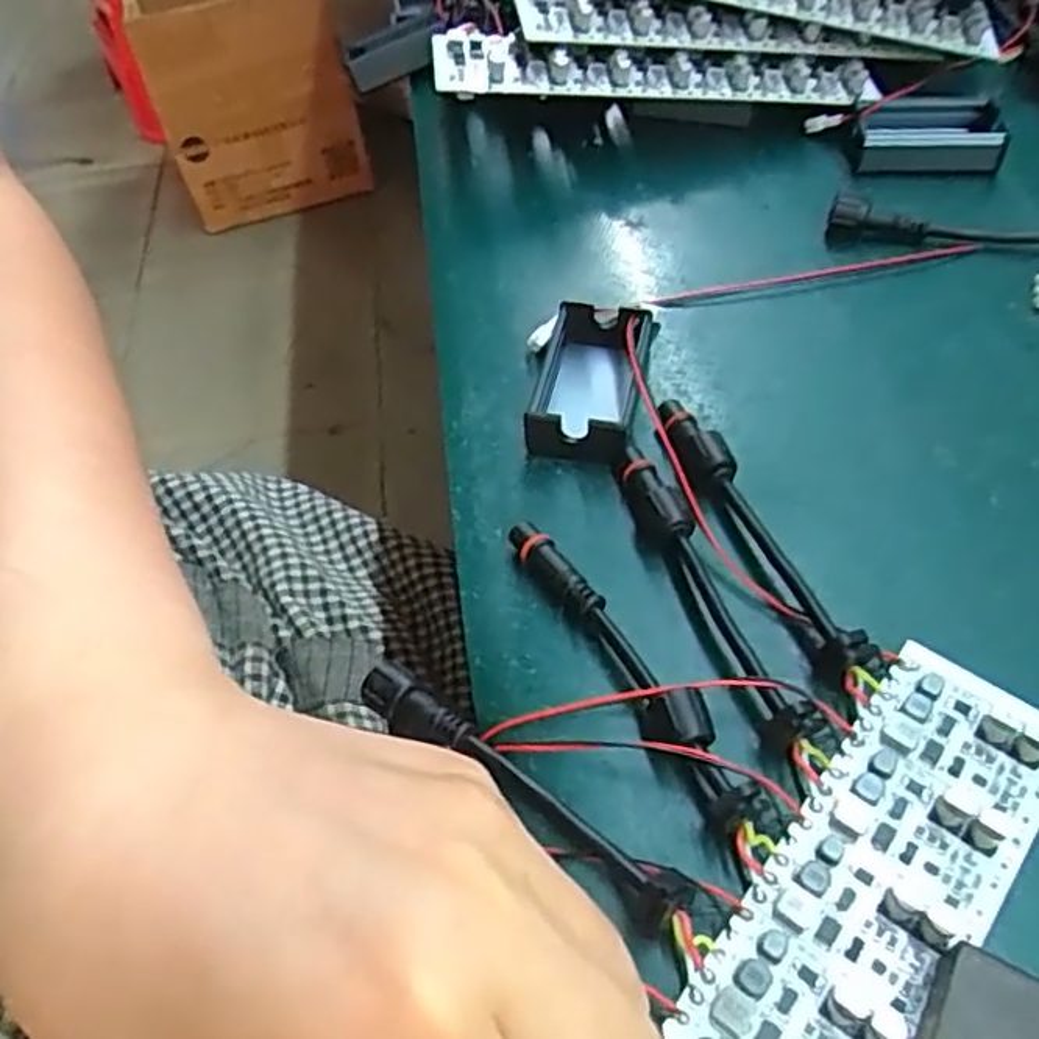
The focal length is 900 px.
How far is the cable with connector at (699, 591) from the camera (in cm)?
22.8
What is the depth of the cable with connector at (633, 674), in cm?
21.6
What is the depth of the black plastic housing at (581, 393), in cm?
27.7
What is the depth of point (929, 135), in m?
0.337
